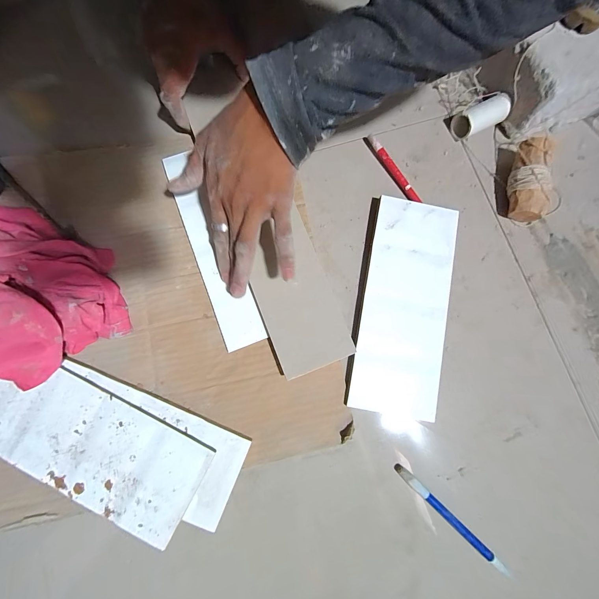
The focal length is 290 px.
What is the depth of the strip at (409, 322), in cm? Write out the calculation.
Opposite edges: (413, 201), (387, 415)
Physical size parallel to the image plane ~ 25.1 cm
Apparent size = sqrt((413 - 387)**2 + (415 - 201)**2) = 216 px
Depth = focal length * physical size / apparent size = 290 * 25.1 / 216 = 33.7 cm
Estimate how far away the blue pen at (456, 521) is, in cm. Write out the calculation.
Opposite edges: (394, 464), (508, 575)
Physical size parallel to the image plane ~ 16.6 cm
Apparent size = sqrt((508 - 394)**2 + (575 - 464)**2) = 159 px
Depth = focal length * physical size / apparent size = 290 * 16.6 / 159 = 30.3 cm
